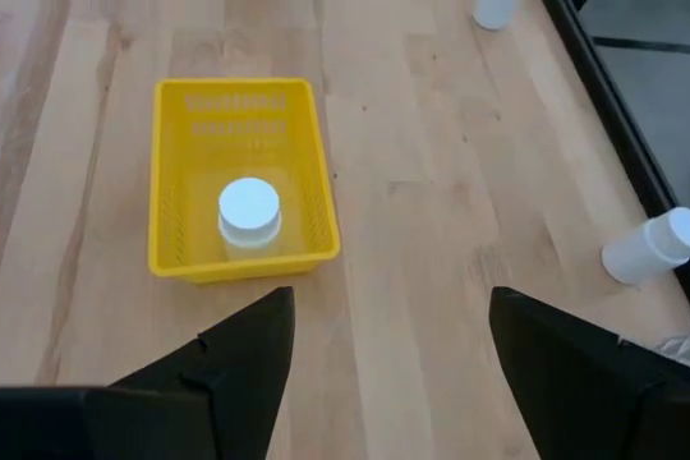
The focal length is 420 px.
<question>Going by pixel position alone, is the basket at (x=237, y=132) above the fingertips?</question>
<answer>yes</answer>
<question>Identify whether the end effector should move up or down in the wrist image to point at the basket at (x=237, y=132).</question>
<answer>up</answer>
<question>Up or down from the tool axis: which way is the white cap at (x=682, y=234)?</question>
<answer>down</answer>
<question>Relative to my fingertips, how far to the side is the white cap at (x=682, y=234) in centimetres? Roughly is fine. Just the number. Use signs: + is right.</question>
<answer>+23</answer>
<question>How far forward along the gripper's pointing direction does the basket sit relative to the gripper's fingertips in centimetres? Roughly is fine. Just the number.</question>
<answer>25</answer>
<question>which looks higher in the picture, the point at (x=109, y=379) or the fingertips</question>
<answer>the fingertips</answer>
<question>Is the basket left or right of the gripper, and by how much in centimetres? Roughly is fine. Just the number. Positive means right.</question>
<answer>-10</answer>
